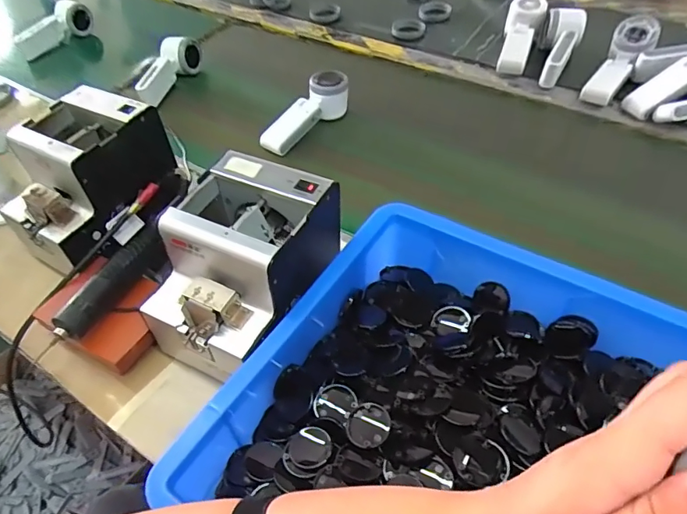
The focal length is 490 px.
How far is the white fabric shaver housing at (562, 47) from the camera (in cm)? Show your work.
Opposite edges: (570, 8), (547, 89)
True size ≈ 13.5 cm
Size in the image = √((570 - 547)² + (89 - 8)²) = 84 px
Distance from the camera = focal length · true size / size in the image = 490 · 13.5 / 84 = 78.8 cm
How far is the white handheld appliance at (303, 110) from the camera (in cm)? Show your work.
Opposite edges: (345, 74), (276, 155)
True size ≈ 15.9 cm
Size in the image = √((345 - 276)² + (155 - 74)²) = 106 px
Distance from the camera = focal length · true size / size in the image = 490 · 15.9 / 106 = 73.5 cm
